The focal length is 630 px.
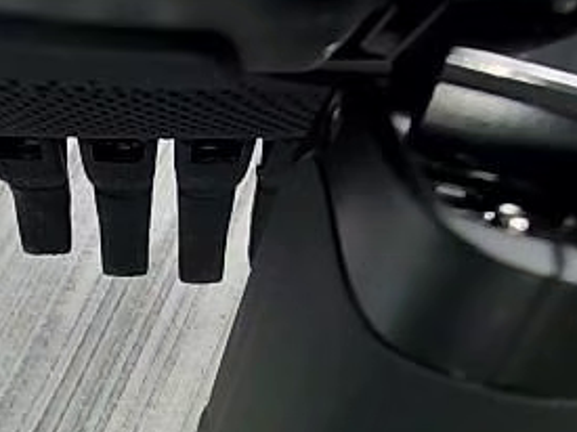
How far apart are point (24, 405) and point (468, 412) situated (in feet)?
1.767

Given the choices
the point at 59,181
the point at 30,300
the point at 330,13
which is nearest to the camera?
the point at 330,13

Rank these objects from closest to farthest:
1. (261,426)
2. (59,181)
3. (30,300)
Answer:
(261,426) < (59,181) < (30,300)

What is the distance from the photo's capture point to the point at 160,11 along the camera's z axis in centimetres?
5.7

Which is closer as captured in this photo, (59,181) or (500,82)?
(500,82)

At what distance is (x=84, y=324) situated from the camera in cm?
55.8

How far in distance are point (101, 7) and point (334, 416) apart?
4.9cm

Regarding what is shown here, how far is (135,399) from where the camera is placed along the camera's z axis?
53.7cm

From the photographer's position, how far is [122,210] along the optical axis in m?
0.174

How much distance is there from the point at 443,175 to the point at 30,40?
4.2 centimetres

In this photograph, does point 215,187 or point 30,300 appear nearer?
point 215,187

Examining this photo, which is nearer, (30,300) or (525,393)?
(525,393)

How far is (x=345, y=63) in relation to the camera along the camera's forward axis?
69mm

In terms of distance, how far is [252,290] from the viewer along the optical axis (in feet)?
0.278

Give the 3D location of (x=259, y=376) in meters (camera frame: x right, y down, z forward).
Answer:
(-0.004, 0.020, 0.080)

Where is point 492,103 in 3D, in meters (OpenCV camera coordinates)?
(0.019, -0.011, 0.066)

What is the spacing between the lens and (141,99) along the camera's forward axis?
80mm

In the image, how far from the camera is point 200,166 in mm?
142

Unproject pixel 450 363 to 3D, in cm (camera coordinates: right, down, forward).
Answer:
(1.5, 1.4, 6.5)

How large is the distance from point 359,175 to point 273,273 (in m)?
0.018

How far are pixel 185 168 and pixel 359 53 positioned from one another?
8.4cm

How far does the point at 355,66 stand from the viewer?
70 millimetres

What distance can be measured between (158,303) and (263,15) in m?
0.539
